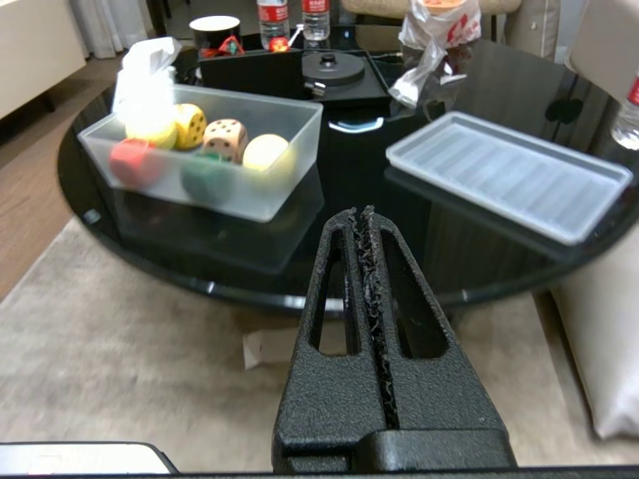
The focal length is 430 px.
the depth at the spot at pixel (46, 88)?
165.9 cm
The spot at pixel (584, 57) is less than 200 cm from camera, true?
yep
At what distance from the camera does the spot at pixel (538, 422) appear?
74.4 cm
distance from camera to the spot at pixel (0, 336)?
90.9 cm
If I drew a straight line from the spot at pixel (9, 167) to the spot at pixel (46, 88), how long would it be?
40.5 cm
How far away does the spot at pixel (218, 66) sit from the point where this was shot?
67.0 cm
